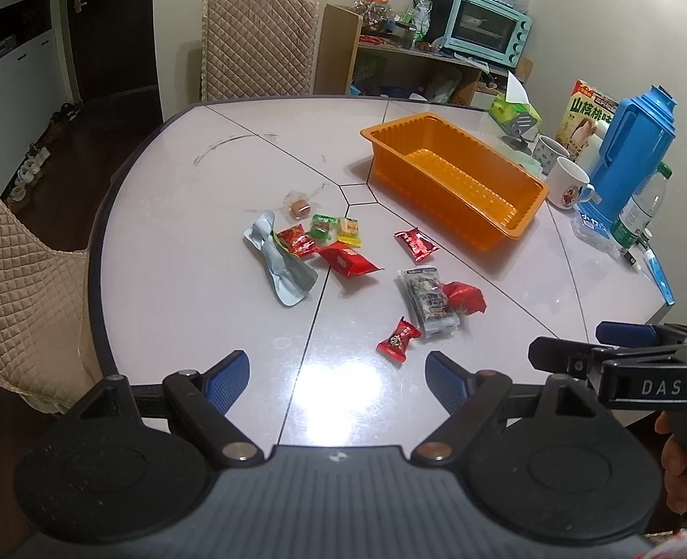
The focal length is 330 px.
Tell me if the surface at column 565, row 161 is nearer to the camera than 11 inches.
no
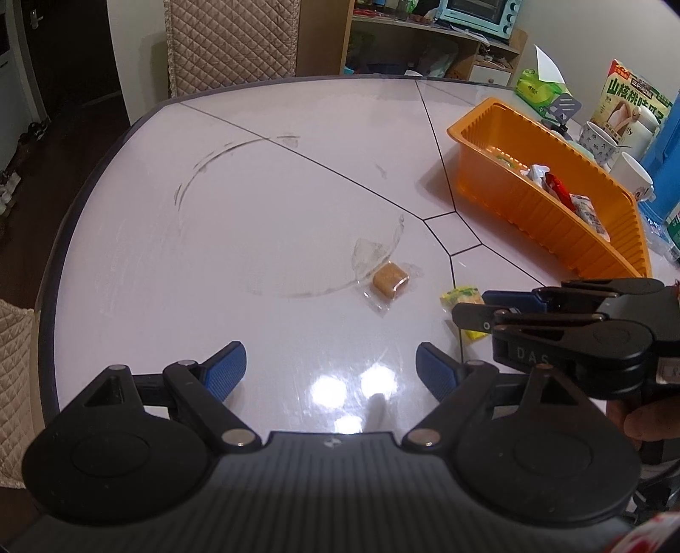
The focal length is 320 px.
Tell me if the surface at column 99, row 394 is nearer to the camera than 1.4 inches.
no
